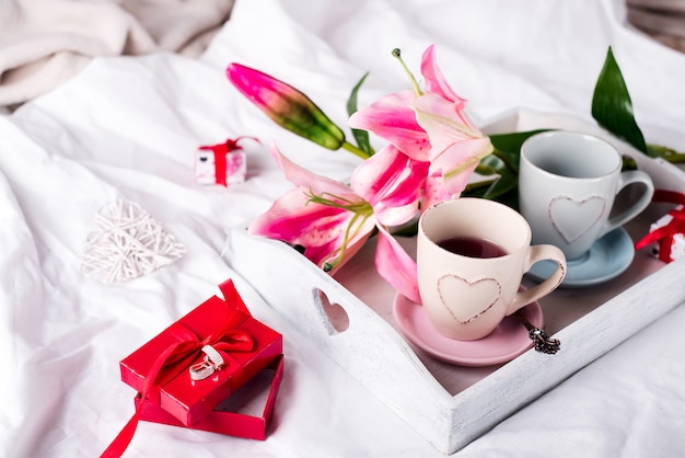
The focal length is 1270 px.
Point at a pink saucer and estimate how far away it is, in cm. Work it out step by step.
Position in the image: (466, 350)
Endpoints: (399, 328), (532, 343)
Size in the image = sqrt((532 - 399)^2 + (343 - 328)^2) = 134 px
Actual size ≈ 9.5 cm
Distance from the camera = focal length * actual size / size in the image = 1270 * 9.5 / 134 = 90.0 cm
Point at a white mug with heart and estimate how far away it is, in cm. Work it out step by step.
Position in the image: (477, 265)
Endpoints: (456, 339), (496, 202)
Size in the image = sqrt((496 - 456)^2 + (339 - 202)^2) = 143 px
Actual size ≈ 9.9 cm
Distance from the camera = focal length * actual size / size in the image = 1270 * 9.9 / 143 = 87.9 cm
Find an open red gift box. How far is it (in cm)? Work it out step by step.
Position in the image: (196, 354)
Endpoints: (138, 391), (263, 323)
Size in the image = sqrt((263 - 138)^2 + (391 - 323)^2) = 142 px
Actual size ≈ 9.8 cm
Distance from the camera = focal length * actual size / size in the image = 1270 * 9.8 / 142 = 87.6 cm
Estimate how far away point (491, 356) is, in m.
0.891
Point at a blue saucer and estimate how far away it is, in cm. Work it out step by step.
Position in the image: (593, 262)
Endpoints: (537, 281), (634, 248)
Size in the image = sqrt((634 - 537)^2 + (281 - 248)^2) = 102 px
Actual size ≈ 7.9 cm
Distance from the camera = focal length * actual size / size in the image = 1270 * 7.9 / 102 = 98.4 cm
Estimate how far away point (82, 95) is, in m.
1.228
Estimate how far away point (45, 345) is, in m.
0.938
